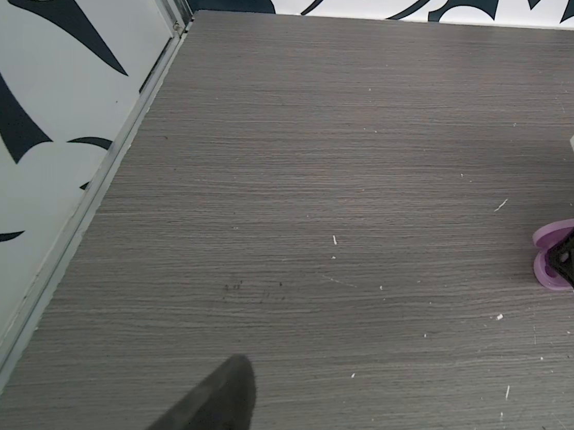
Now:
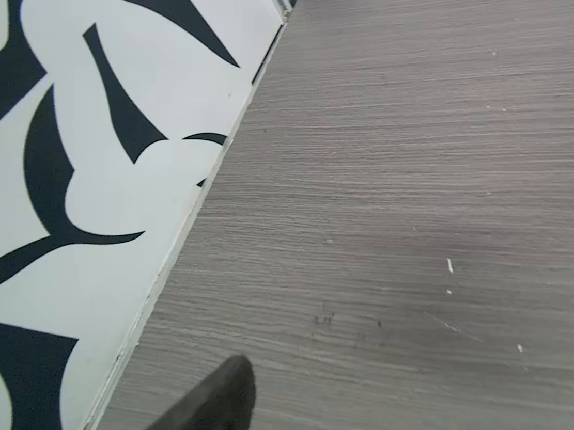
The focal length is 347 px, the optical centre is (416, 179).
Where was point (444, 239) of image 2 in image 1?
[330, 222]
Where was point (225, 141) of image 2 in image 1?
[111, 145]
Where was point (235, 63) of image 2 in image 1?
[124, 72]
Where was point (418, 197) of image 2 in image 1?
[311, 193]
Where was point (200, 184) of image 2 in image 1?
[83, 187]
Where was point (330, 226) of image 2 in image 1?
[236, 217]
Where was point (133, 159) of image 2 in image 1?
[16, 159]
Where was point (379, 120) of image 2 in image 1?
[277, 134]
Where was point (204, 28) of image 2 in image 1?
[94, 36]
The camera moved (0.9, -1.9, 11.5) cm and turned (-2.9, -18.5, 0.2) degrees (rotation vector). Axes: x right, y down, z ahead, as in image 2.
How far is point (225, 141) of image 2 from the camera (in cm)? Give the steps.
Same point in image 1: (111, 145)
Lens distortion: small
Corrected for the turn = (111, 145) rotated by (2.9, 18.5, -0.2) degrees = (269, 136)
Parallax in x = 269 - 225 = 44 px
Pixels from centre = 269 - 416 = -147 px
Depth = (focal length × move right - pixels from centre × move ahead) / parallax = (347 × 0.9 - (-147) × 11.5) / 44 = (312.3 - (-1690.5)) / 44 = 2002.8 / 44 = 45.5 cm
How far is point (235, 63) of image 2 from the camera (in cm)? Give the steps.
Same point in image 1: (124, 72)
Lens distortion: small, but non-square pixels can throw off triangulation
Estimated depth ≈ 48.2 cm
